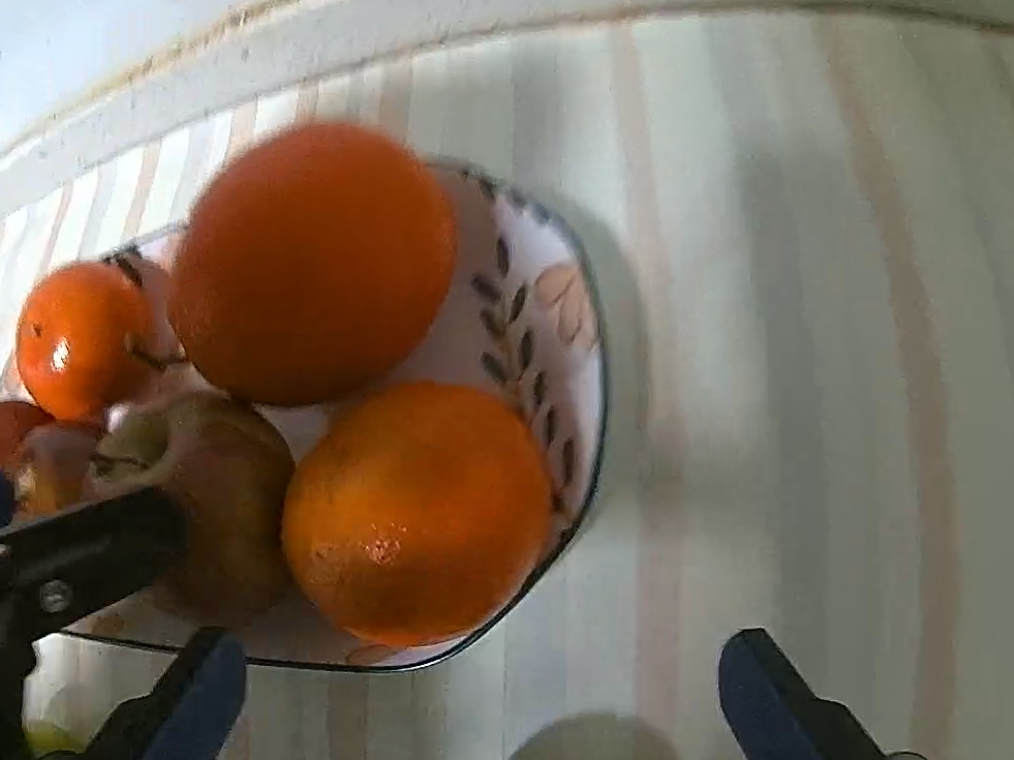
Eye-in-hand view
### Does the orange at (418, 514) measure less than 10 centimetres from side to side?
yes

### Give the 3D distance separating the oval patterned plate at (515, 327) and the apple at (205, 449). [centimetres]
9.4 centimetres

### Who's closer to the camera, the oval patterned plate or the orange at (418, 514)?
the orange

